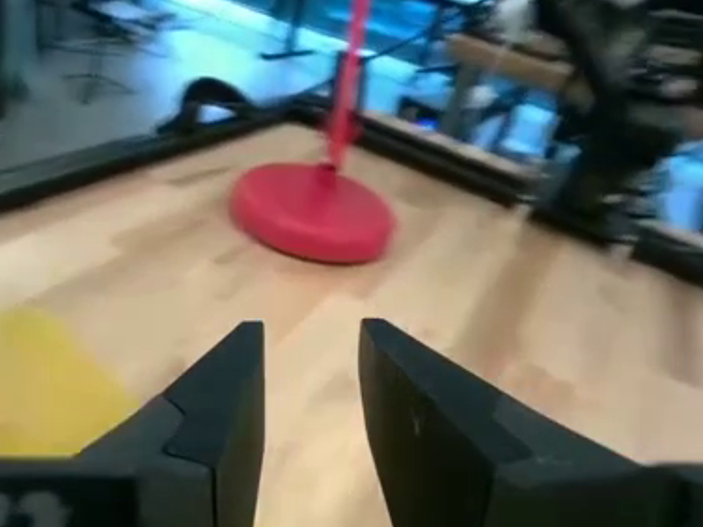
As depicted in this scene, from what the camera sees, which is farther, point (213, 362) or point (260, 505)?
point (260, 505)

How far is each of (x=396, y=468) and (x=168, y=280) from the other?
0.367 meters

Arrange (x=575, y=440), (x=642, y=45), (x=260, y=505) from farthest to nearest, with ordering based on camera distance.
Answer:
(x=642, y=45)
(x=260, y=505)
(x=575, y=440)

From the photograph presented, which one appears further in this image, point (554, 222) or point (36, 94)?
point (36, 94)

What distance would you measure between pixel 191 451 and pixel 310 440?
0.955 feet

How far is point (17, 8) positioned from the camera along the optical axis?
2565 mm

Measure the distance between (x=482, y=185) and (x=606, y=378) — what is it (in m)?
0.330

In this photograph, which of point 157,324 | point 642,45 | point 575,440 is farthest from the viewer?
point 642,45

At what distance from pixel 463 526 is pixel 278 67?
14.956 feet

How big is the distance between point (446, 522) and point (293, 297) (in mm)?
390

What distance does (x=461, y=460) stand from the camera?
0.225ft

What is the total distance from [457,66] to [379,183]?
146.1cm

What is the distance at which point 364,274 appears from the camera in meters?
0.525

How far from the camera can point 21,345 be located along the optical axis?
12.85 inches

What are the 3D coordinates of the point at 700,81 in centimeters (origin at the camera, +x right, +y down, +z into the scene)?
(26.3, -14.0, 49.5)

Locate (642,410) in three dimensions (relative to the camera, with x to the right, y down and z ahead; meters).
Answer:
(0.208, 0.106, 0.475)

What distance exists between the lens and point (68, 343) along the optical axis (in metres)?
0.340

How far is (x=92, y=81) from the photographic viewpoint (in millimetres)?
3132

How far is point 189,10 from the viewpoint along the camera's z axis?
4.609m

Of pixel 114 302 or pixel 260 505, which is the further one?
pixel 114 302

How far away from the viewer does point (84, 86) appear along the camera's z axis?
10.034 feet

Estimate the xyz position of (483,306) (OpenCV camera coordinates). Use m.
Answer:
(0.110, 0.036, 0.540)

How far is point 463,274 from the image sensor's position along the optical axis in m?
0.583
